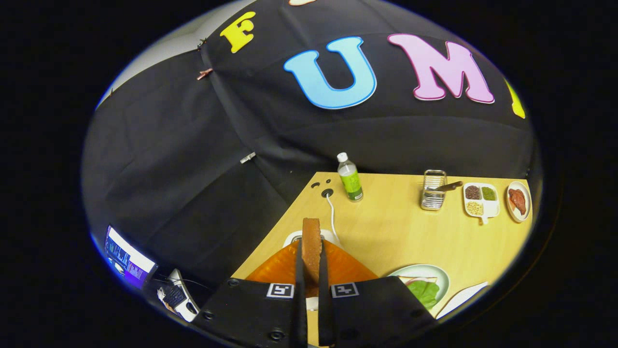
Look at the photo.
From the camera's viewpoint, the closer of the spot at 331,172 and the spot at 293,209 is the spot at 293,209.
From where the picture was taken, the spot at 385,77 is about 14.6 inches away.
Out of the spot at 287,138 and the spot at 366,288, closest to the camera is the spot at 366,288.
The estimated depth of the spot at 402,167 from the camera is 23.2 inches.
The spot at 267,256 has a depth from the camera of 19.0 inches.
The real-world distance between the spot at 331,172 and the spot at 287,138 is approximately 12.0 inches.
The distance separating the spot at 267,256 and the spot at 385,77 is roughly 31.8 inches.
